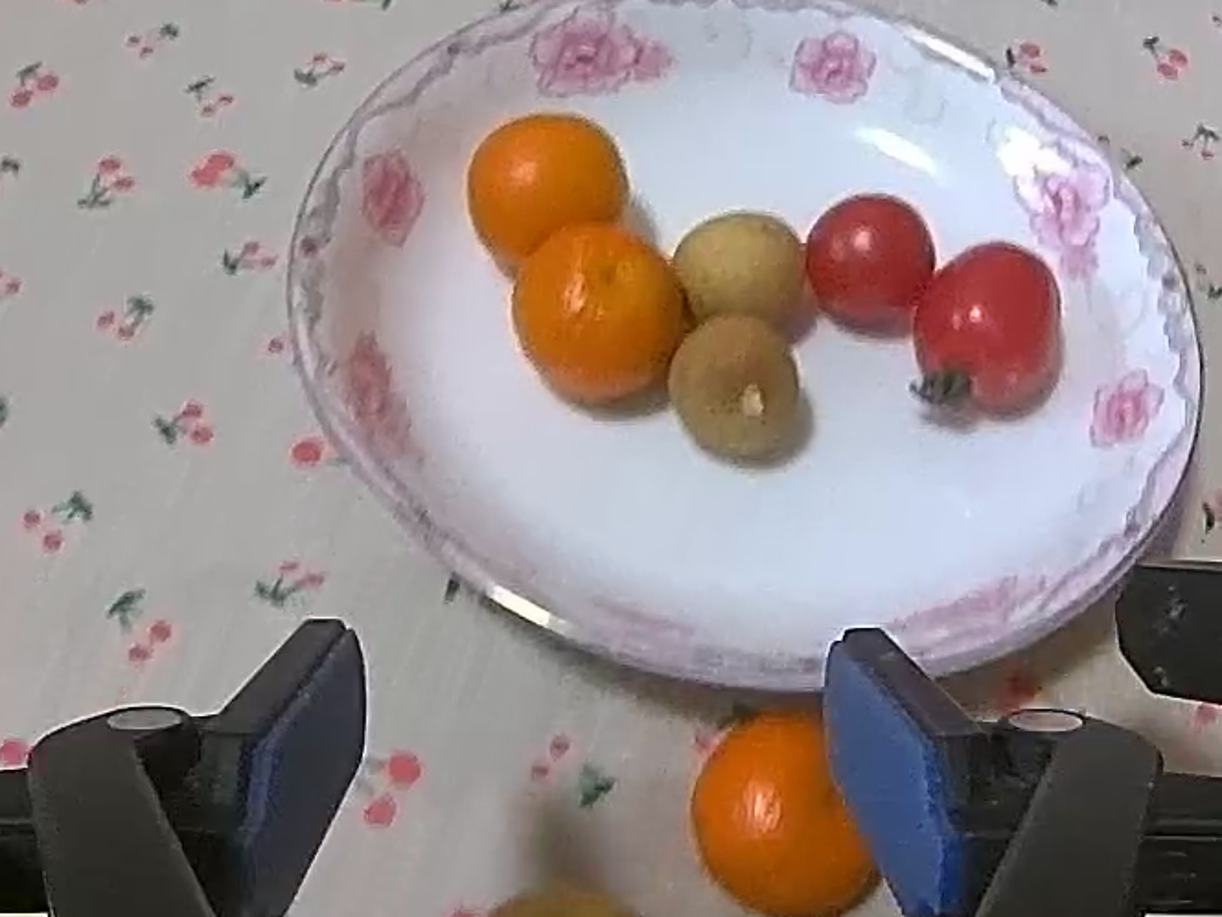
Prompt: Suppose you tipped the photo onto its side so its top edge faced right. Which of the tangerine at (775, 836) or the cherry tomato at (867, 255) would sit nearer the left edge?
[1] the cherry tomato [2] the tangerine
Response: 2

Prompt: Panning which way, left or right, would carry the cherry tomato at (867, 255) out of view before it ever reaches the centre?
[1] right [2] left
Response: 2

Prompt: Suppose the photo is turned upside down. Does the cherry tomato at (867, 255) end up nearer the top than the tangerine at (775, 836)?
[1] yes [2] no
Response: 2

